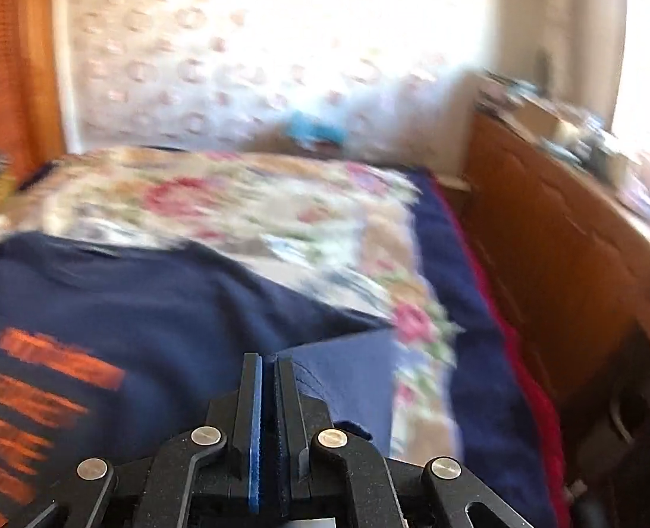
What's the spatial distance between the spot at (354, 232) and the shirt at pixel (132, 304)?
Around 76.1 cm.
